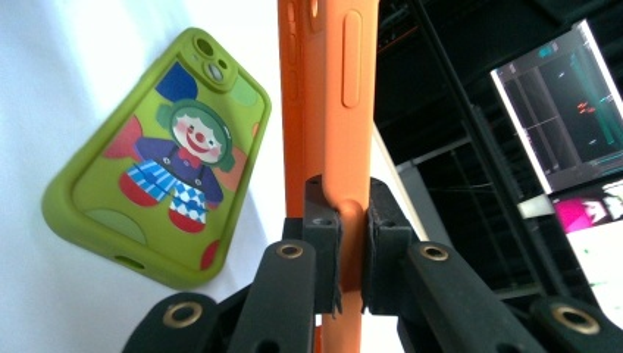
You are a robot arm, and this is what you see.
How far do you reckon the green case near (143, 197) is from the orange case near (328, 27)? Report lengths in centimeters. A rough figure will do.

About 11 cm.

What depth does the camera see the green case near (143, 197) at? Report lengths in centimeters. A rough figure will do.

Looks like 13 cm.

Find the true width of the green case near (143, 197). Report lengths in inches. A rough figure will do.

I'd estimate 3 in.

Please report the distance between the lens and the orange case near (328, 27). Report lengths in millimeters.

68 mm from the camera.

